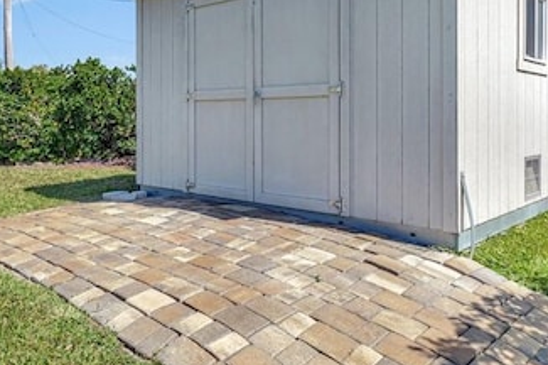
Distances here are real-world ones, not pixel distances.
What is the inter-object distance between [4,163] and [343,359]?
10429 mm

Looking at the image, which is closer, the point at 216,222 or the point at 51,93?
the point at 216,222

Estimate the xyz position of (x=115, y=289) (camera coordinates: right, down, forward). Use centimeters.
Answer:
(-100, 66, 330)

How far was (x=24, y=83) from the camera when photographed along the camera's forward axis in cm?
1055

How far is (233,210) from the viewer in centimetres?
518

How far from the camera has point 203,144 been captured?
5.81 meters

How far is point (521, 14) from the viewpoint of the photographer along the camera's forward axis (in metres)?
4.41

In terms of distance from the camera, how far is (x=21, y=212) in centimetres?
573

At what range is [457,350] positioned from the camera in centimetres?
251

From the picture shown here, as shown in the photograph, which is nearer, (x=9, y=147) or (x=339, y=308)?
(x=339, y=308)

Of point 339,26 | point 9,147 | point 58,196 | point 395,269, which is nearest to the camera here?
point 395,269

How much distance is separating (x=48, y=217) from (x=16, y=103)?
6418 millimetres

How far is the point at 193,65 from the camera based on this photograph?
226 inches

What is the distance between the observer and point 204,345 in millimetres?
2612

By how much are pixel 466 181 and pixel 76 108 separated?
9099 millimetres

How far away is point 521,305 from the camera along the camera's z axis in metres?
3.05

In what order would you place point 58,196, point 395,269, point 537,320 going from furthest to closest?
1. point 58,196
2. point 395,269
3. point 537,320

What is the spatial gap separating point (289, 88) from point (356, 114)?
0.81 metres

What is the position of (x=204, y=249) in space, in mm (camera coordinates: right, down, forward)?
(-532, 498, 3965)

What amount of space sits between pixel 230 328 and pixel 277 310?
12.0 inches

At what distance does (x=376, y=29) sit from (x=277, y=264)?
84.3 inches

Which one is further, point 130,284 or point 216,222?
point 216,222

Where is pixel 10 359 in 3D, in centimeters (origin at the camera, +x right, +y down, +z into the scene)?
(-128, 84, 262)
